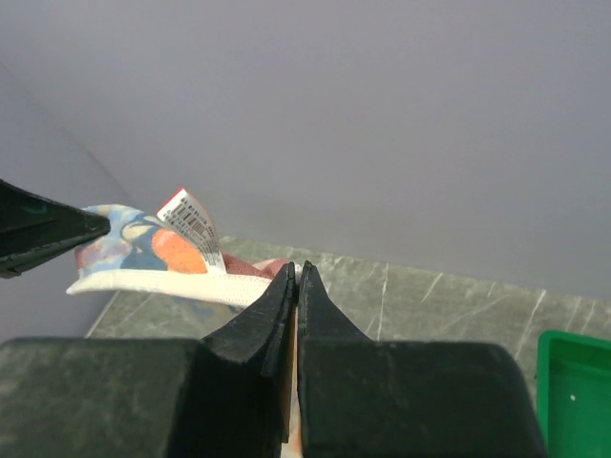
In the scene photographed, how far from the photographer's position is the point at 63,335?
751 millimetres

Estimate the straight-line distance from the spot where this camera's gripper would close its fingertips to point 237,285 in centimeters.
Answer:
3.7

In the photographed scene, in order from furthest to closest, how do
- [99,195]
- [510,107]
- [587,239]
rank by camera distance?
1. [99,195]
2. [587,239]
3. [510,107]

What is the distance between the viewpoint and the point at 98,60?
51.9 cm

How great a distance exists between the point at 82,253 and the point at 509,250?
0.513m

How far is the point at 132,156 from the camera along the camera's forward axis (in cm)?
70.1

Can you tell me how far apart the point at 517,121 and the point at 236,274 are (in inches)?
13.02

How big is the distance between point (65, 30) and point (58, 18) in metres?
0.014

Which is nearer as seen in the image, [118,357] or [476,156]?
[118,357]

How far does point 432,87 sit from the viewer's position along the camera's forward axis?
0.370m

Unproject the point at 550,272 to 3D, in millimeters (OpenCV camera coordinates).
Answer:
(337, 63, 527)

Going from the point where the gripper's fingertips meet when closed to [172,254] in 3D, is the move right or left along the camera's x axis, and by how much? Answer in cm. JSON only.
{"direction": "left", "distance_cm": 7.6}

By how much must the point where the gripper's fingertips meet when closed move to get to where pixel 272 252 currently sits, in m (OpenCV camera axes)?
(-0.076, 0.031, 0.603)

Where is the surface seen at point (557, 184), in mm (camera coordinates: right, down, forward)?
(269, -48, 409)

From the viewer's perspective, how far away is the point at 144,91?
21.04 inches

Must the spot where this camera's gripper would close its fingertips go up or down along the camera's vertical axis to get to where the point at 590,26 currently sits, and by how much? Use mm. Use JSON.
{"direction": "up", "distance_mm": 173}

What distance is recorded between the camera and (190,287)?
0.634ft

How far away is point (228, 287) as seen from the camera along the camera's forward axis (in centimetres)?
17.4

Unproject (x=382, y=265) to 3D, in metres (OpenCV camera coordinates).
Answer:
(0.123, 0.067, 0.665)

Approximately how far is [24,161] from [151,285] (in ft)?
2.037

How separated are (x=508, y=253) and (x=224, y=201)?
0.486 metres

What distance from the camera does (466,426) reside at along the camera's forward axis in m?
0.029

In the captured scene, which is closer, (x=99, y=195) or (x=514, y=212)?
(x=514, y=212)

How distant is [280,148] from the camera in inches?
20.77

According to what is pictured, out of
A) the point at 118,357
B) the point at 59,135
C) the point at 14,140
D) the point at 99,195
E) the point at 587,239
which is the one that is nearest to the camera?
the point at 118,357

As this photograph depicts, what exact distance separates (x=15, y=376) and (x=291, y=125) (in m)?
0.474
